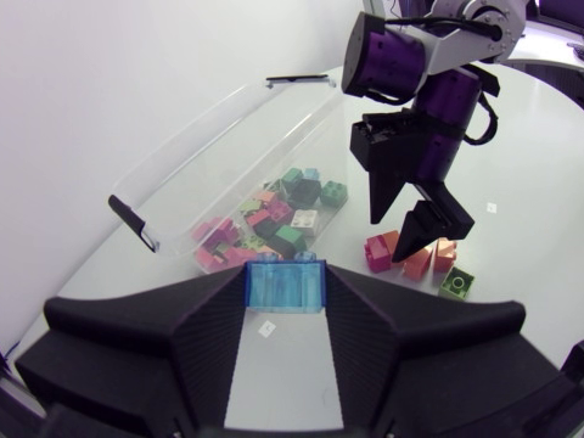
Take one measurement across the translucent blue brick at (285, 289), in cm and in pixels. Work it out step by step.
Actual size ≈ 2.1 cm
Edges: (285, 260), (285, 313)
Size in the image = 313 − 260 = 53 px
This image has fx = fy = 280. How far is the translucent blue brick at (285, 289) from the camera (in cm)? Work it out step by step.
Distance from the camera = focal length × actual size / size in the image = 280 × 2.1 / 53 = 11.1 cm
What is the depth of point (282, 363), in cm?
25.8
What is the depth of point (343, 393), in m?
0.070
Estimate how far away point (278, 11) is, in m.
0.766
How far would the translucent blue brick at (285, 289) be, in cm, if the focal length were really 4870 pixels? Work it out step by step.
Distance from the camera = focal length × actual size / size in the image = 4870 × 2.1 / 53 = 193.0 cm
